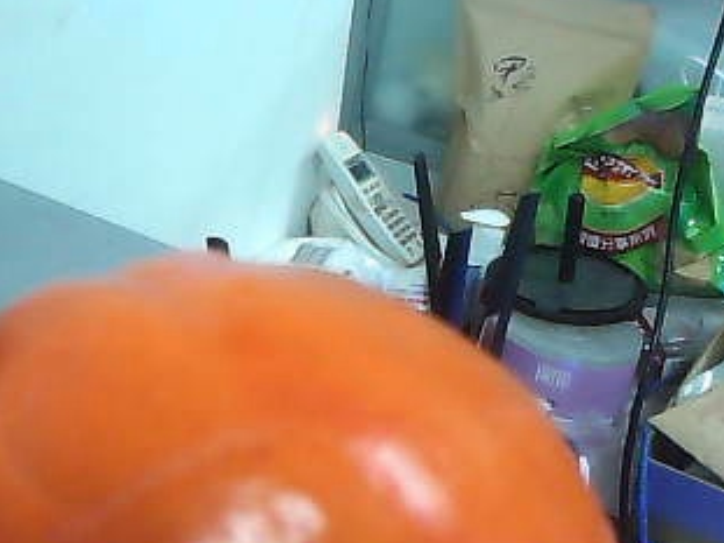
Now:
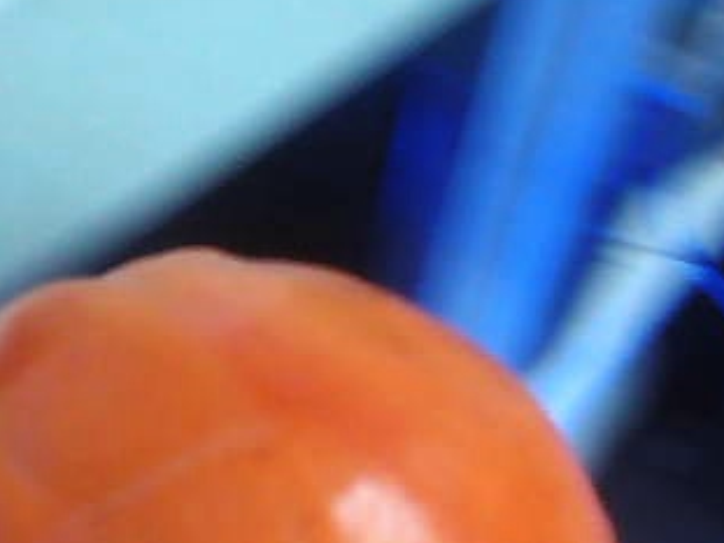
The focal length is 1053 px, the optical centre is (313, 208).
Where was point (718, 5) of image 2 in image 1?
hidden
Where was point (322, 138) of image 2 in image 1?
out of view
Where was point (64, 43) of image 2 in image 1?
out of view
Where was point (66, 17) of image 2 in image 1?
out of view
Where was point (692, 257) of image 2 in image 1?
out of view
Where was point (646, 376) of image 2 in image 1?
out of view
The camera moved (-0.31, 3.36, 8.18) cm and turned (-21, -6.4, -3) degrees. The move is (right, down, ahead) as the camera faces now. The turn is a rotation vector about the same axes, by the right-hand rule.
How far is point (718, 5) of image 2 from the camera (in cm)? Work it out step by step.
In image 1: hidden, so can't triangulate
Depth by eye ≈ 33.1 cm
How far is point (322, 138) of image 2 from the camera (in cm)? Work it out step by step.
In image 1: out of view, so can't triangulate
Depth by eye ≈ 23.2 cm
